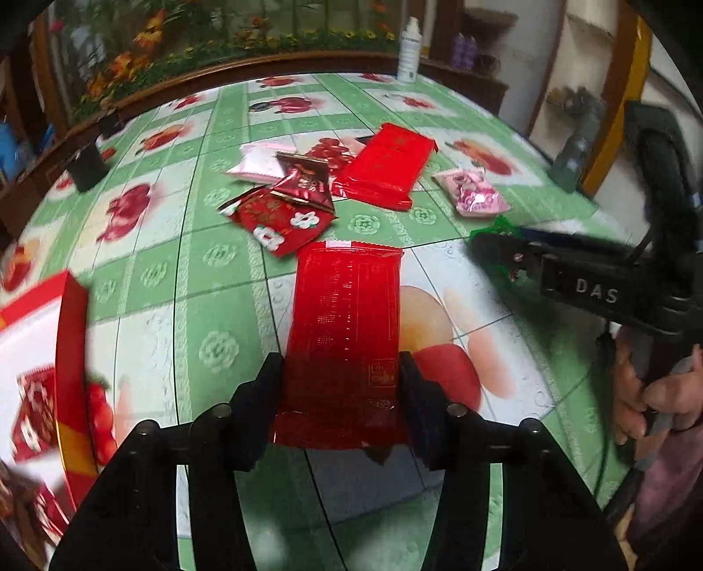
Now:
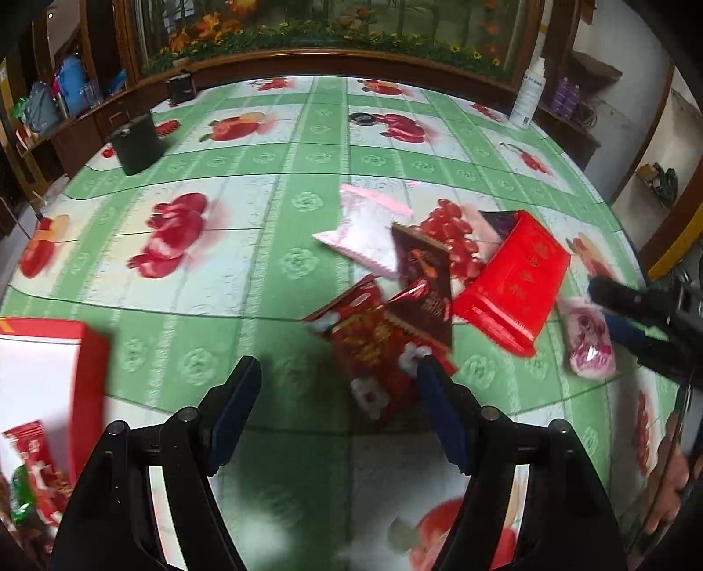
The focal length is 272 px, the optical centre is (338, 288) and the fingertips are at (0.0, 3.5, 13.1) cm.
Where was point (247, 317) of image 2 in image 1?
[184, 234]
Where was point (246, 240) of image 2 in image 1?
[180, 196]
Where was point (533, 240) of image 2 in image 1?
[394, 137]
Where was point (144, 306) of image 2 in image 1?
[112, 258]
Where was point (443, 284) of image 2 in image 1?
[319, 177]
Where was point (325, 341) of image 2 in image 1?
[240, 227]
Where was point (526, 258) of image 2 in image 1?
[386, 148]
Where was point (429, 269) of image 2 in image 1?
[307, 171]
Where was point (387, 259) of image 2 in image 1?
[276, 173]
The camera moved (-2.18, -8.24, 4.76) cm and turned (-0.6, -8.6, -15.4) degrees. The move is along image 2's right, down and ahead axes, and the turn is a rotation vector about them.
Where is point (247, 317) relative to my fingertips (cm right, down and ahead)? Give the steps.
In image 1: (184, 234)
Lens distortion: too large to triangulate
Depth by eye ≈ 14.2 cm
Right of the camera ≈ -5.0 cm
Down from the camera ≈ 1.6 cm
Offset = (right, down, depth) - fingertips = (-5.0, 1.6, 14.2) - (0.0, 3.5, 13.1) = (-5.0, -1.9, 1.1) cm
Between the fingers? no
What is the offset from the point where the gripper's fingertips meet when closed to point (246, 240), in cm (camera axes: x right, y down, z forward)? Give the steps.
In image 1: (180, 196)
Lens distortion: too large to triangulate
Depth by eye ≈ 17.1 cm
Right of the camera ≈ -6.1 cm
Down from the camera ≈ -3.2 cm
Offset = (right, down, depth) - fingertips = (-6.1, -3.2, 17.1) - (0.0, 3.5, 13.1) = (-6.1, -6.7, 4.0) cm
Between the fingers? no
